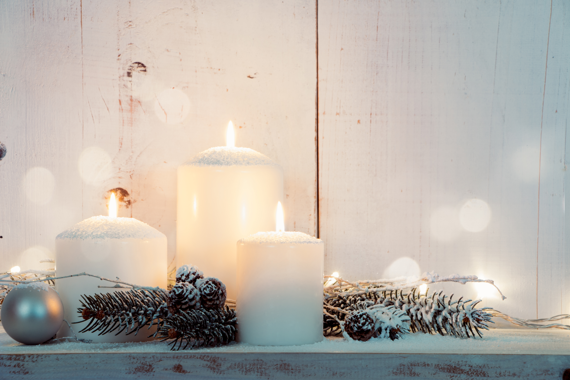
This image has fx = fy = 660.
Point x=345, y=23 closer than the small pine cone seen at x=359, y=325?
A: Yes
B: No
B

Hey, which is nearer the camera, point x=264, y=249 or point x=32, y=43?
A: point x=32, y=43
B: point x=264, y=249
B

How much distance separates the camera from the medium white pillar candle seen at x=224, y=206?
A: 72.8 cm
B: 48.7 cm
B

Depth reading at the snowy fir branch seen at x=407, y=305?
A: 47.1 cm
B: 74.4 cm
A

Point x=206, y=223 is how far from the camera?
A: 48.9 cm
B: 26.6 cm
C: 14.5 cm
A

